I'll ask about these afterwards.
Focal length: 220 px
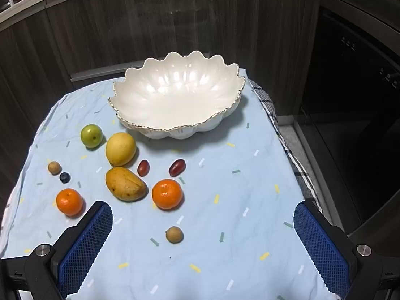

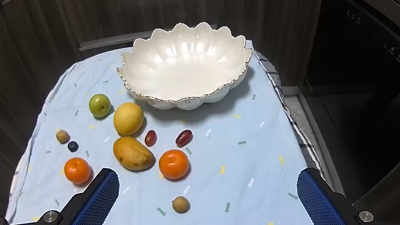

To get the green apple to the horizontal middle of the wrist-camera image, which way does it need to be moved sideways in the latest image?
Right
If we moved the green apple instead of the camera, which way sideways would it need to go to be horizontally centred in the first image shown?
Right
